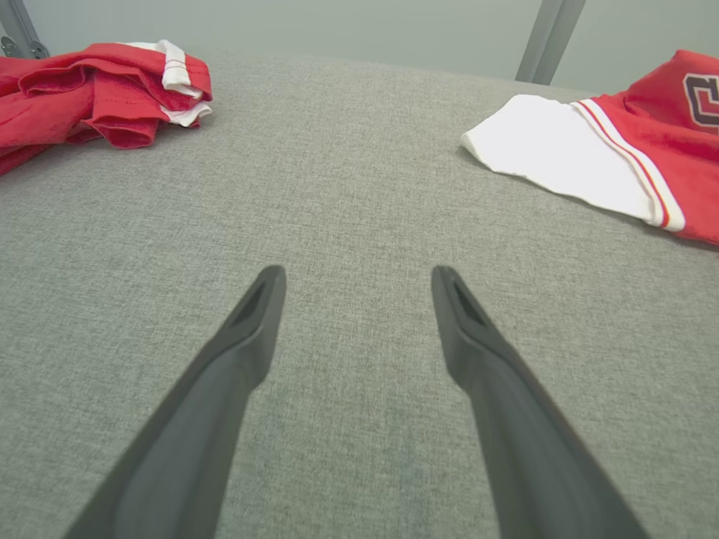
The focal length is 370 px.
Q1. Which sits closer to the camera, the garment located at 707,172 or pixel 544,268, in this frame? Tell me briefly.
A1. Pixel 544,268, I think.

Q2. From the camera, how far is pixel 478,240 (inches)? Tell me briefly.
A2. 7.9 in or so.

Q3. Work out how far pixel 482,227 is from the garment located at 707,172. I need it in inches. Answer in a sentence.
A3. They're about 6.1 in apart.

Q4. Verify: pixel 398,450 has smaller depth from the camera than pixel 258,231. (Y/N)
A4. Y

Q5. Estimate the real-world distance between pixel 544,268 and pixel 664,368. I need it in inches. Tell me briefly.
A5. roughly 2.6 in

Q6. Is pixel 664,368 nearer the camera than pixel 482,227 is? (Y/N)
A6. Y

